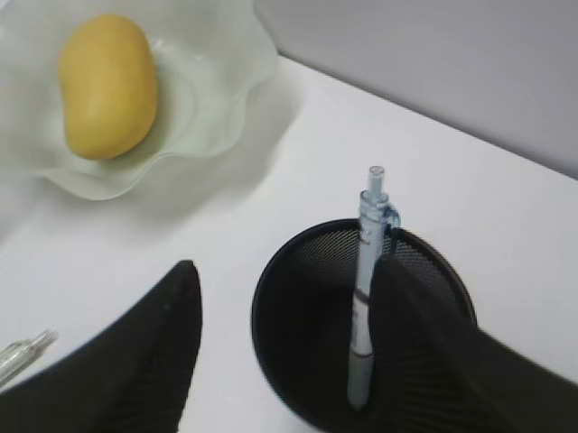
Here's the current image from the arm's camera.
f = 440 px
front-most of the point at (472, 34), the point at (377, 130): point at (472, 34)
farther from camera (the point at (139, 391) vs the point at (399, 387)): point at (399, 387)
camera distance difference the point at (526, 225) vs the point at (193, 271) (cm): 15.7
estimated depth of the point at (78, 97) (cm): 29.9
